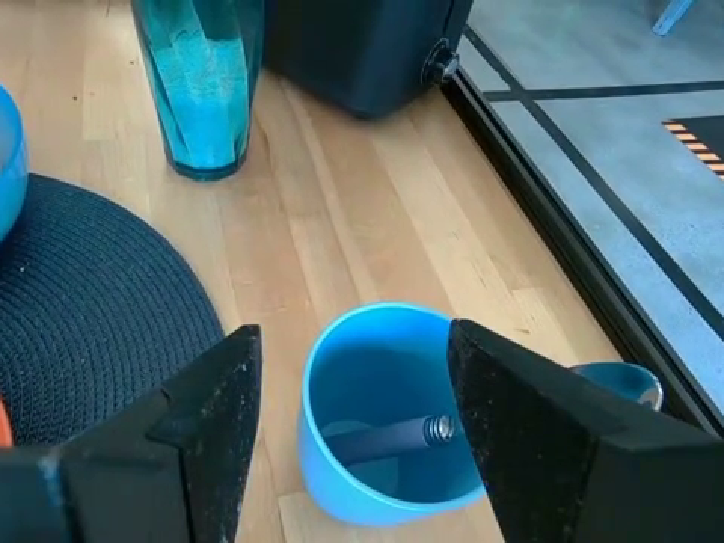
Operator: For alignment with the translucent green tumbler, what lateral step should the arm take? Report lengths in cm. Reply in plain English.
Robot: Something like 6.6 cm to the left.
Operator: Tell me how much farther the gripper must advance to line up with the translucent green tumbler. Report lengths in cm. Reply in plain English.
Robot: About 20.8 cm, forward only.
Operator: Quick one: depth of the blue cup near (377, 385)? Report lengths in cm. Reply in plain English.
Robot: Around 23.6 cm.
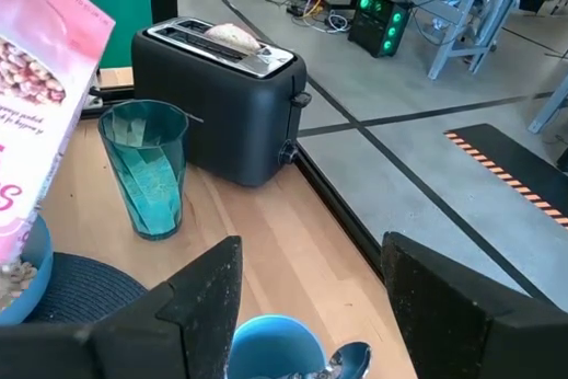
Operator: For alignment with the cereal box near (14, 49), what lateral step should the arm take? Report lengths in cm. Reply in plain English.
Robot: Something like 24.9 cm to the left.
Operator: Tell me how much farther the gripper must advance to line up with the cereal box. Report lengths in cm. Reply in plain English.
Robot: About 25.4 cm, forward only.
Operator: Quick one: depth of the cup near (143, 126)? Report lengths in cm. Reply in plain English.
Robot: Around 40.6 cm.
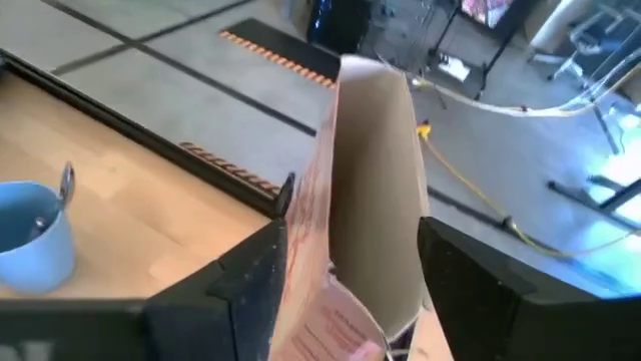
Operator: For alignment with the cup, what lateral step should the arm take? Report lengths in cm. Reply in plain English.
Robot: Something like 24.6 cm to the left.
Operator: Tell me how much farther the gripper must advance to line up with the cup. Report lengths in cm. Reply in plain English.
Robot: About 13.4 cm, forward only.
